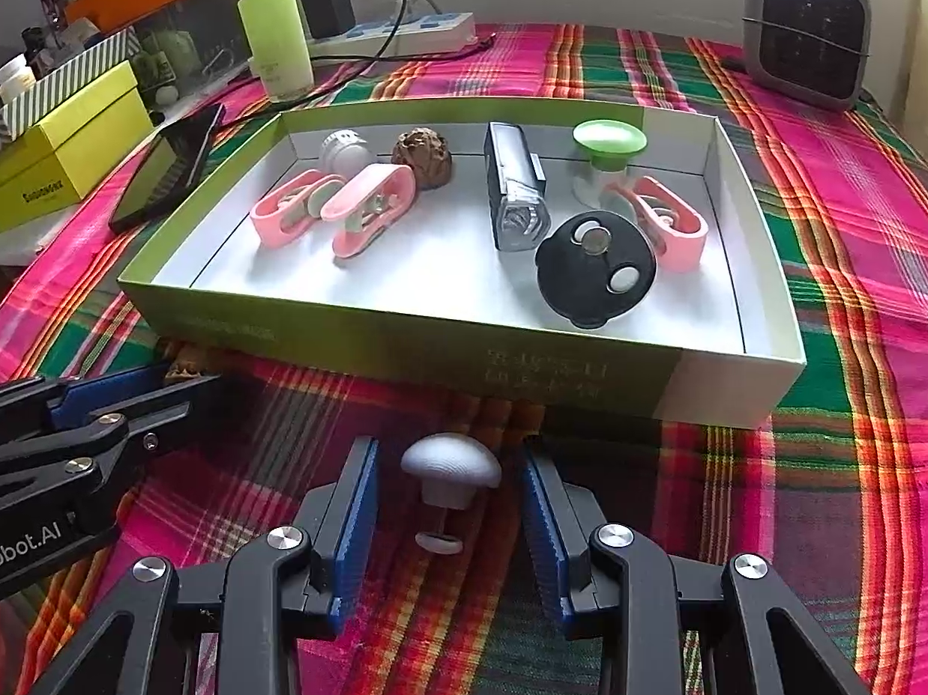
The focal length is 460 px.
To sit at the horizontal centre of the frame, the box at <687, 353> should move left.
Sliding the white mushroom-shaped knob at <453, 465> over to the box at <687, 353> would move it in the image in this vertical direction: up.
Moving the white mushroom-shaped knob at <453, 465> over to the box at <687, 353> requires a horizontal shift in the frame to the right.
